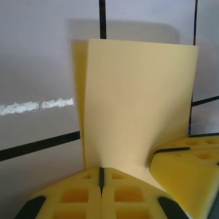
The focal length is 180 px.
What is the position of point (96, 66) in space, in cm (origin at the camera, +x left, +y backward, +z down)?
(0.6, -7.9, -1.9)

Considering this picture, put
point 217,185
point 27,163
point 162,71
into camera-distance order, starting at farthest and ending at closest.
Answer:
point 162,71, point 217,185, point 27,163

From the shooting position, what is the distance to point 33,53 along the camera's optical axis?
0.060 metres

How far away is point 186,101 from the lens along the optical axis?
0.442 feet

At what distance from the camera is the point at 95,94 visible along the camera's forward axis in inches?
3.16

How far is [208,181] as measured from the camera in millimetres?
90

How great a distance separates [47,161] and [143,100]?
0.196 feet

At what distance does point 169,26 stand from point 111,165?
0.090 metres

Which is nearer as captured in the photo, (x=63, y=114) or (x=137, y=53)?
(x=63, y=114)

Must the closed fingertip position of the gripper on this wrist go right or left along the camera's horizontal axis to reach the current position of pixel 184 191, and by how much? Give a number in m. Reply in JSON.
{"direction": "right", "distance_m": 0.045}

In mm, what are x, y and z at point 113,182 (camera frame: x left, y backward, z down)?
(-2, -74, 30)

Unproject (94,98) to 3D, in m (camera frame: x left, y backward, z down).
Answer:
(0.007, -0.080, -0.005)

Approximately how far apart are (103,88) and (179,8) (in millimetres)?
82

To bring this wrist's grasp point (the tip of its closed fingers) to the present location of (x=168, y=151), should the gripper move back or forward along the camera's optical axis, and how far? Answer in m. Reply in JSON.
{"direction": "forward", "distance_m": 0.020}

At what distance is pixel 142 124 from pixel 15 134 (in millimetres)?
69

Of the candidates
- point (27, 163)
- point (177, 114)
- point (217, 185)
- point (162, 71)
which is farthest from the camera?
point (177, 114)

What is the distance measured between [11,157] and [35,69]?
0.031 meters

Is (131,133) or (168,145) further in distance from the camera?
(168,145)

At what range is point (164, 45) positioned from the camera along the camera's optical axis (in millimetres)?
106

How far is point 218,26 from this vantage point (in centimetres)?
16.6

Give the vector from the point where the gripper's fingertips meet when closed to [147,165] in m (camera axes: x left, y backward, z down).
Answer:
(-0.028, -0.023, 0.001)

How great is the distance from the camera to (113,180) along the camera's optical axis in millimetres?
76

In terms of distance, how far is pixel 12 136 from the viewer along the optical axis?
0.059m

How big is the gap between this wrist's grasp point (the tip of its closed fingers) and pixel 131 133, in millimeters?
28

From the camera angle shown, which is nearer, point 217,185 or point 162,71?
point 217,185

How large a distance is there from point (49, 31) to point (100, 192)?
0.203 feet

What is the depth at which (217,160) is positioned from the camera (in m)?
0.097
